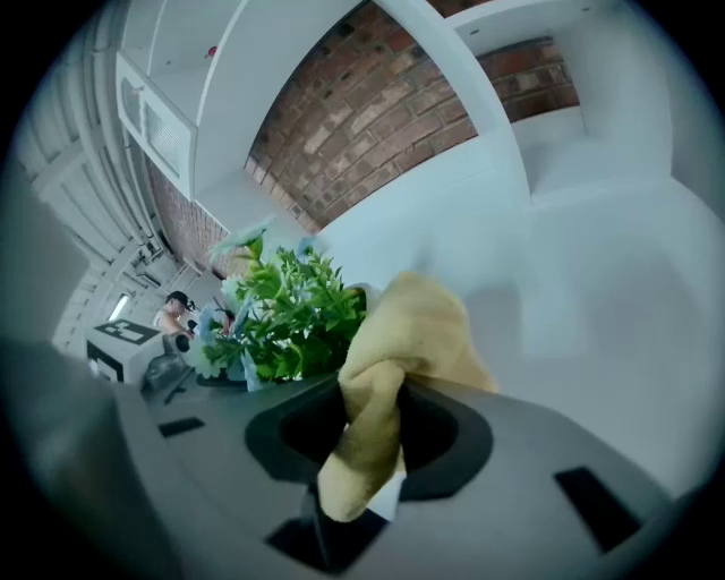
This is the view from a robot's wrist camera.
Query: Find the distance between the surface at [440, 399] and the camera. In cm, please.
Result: Roughly 6.4 cm from the viewpoint.
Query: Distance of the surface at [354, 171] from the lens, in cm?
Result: Its depth is about 52.3 cm.
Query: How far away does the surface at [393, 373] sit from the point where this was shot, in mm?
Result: It's about 90 mm away.
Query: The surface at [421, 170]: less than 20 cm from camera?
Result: Nope
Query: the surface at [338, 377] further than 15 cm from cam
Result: Nope
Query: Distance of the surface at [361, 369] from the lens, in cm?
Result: I'd estimate 9.4 cm.
